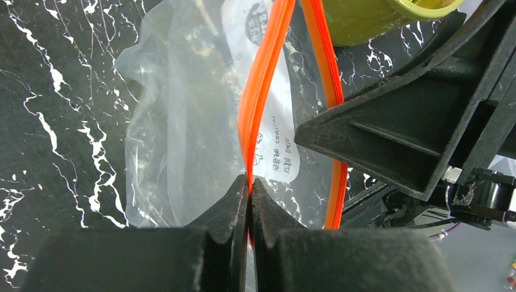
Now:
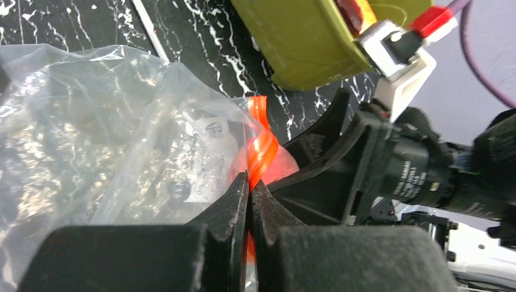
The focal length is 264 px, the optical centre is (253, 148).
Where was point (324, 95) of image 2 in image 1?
[378, 47]
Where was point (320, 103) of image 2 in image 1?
[373, 56]
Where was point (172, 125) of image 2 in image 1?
[225, 90]
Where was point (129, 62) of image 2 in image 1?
[186, 36]
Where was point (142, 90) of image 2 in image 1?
[198, 61]
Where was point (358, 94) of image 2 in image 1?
[422, 41]
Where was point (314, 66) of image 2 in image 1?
[360, 19]
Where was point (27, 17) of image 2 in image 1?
[108, 10]
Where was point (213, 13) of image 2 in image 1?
out of view
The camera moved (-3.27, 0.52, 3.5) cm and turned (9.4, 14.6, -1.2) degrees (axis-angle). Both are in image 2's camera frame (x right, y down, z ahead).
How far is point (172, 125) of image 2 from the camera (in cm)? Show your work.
Match in image 1: (225, 90)
Lens distortion: small
Without the rotation = (225, 90) rotated by (-9.4, -14.6, 1.2) degrees = (156, 131)
Disparity in x = 156 - 172 = -16 px
Pixels from centre = 156 - 253 = -97 px
Depth = (focal length * move right - pixels from centre * move ahead) / disparity = (264 * (-3.27) - (-97) * 3.5) / (-16) = (-863.28 - (-339.5)) / (-16) = -523.78 / (-16) = 32.7 cm
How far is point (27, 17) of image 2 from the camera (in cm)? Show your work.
Match in image 1: (108, 10)
Lens distortion: small
Without the rotation = (108, 10) rotated by (-9.4, -14.6, 1.2) degrees = (24, 37)
Disparity in y = 37 - 17 = 20 px
Pixels from centre = 37 - 148 = -111 px
Depth = (focal length * move down - pixels from centre * move ahead) / disparity = (264 * 0.52 - (-111) * 3.5) / 20 = (137.28 - (-388.5)) / 20 = 525.78 / 20 = 26.3 cm
